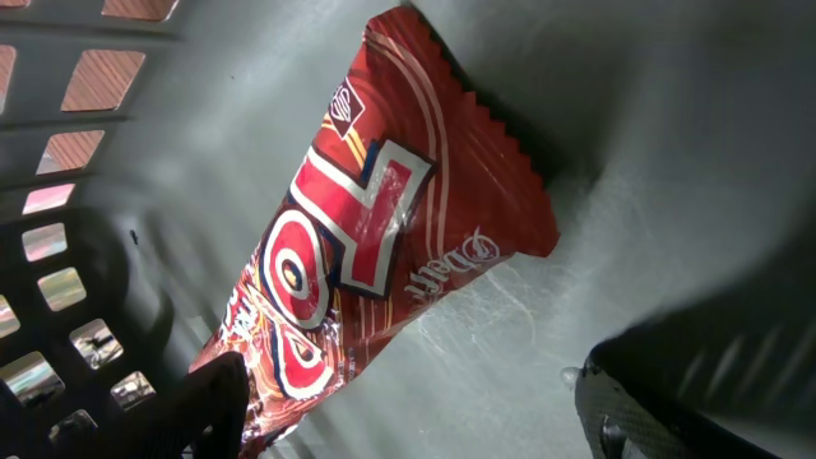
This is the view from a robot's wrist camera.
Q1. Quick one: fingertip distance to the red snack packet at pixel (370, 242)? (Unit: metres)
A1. 0.036 meters

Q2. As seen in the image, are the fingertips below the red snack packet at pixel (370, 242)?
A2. yes

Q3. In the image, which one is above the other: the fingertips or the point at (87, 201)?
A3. the point at (87, 201)

